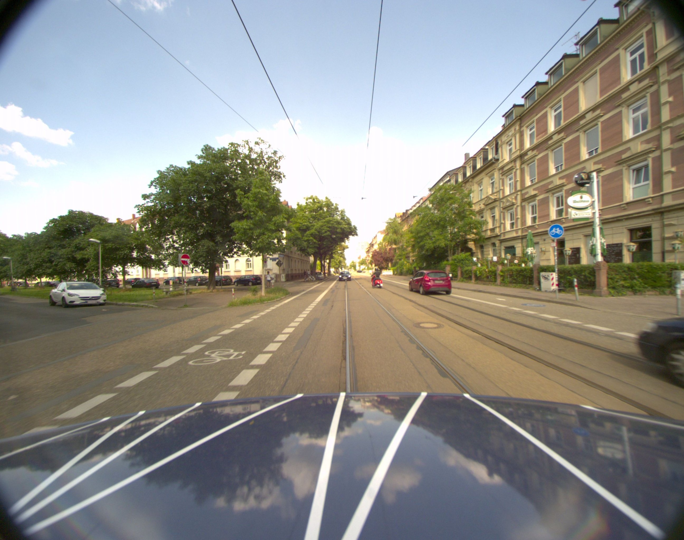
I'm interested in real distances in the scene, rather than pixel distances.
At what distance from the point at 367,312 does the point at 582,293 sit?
10.6 metres

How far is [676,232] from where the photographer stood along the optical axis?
474 inches

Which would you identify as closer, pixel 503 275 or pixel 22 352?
pixel 22 352

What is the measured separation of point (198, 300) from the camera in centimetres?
1562

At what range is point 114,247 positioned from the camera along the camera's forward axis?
21411 mm

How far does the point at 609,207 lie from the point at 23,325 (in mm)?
30728

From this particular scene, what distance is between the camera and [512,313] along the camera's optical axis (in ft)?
26.8

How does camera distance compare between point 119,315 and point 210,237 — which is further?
point 210,237

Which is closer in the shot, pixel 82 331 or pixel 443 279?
pixel 82 331

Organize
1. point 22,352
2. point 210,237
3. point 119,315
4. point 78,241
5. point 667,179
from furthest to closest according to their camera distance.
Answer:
point 78,241, point 210,237, point 667,179, point 119,315, point 22,352

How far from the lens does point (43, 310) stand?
44.0 feet

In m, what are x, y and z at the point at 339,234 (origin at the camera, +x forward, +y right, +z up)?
(35.19, -0.60, 5.63)

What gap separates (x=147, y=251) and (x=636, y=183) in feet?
127

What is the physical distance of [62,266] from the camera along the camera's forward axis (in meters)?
24.3

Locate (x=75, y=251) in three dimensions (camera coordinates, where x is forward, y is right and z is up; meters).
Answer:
(25.40, -28.31, 2.25)

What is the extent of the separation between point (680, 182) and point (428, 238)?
56.3ft

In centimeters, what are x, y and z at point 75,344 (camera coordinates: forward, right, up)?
(657, -732, -197)

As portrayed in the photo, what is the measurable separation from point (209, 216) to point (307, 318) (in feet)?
52.2

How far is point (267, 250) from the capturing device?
13.2 meters

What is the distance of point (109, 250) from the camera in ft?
70.4

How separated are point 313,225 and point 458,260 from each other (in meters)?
21.2

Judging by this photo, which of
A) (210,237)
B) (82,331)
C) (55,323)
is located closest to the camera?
(82,331)

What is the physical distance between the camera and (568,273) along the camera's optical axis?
478 inches
